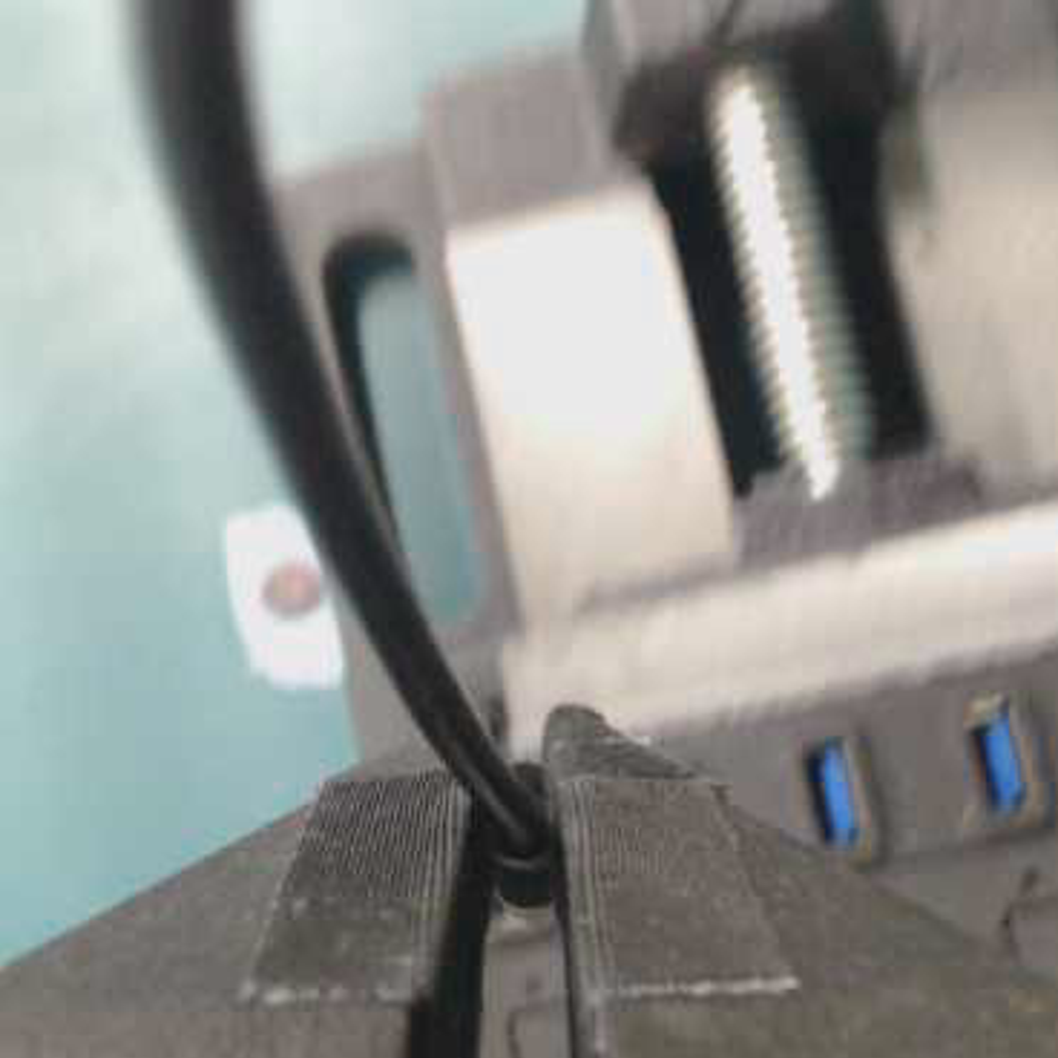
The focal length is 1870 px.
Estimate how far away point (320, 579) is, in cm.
30.7
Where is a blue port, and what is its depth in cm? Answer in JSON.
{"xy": [832, 783], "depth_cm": 23.4}
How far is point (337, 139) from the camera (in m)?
0.318
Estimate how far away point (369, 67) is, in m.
0.319
